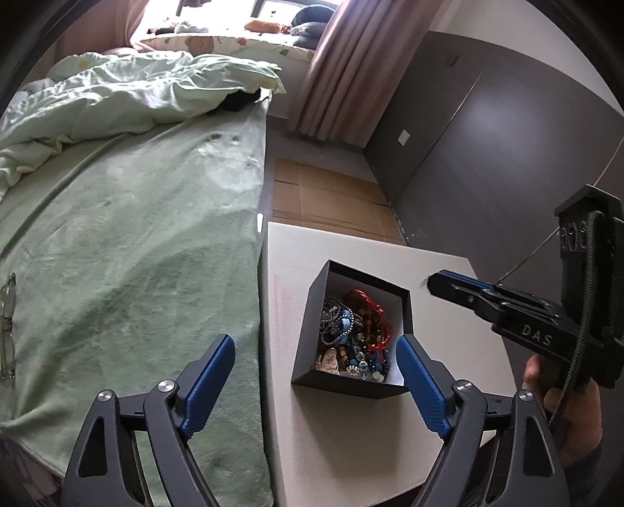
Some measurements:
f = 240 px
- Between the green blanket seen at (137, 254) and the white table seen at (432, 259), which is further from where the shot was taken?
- The white table
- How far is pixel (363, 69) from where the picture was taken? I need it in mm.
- 1048 mm
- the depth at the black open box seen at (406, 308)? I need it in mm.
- 246 mm
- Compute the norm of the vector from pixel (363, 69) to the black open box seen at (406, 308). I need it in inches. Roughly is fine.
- 59 in
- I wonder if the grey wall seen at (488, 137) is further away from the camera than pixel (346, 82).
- No
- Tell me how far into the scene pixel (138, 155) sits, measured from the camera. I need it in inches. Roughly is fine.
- 12 in
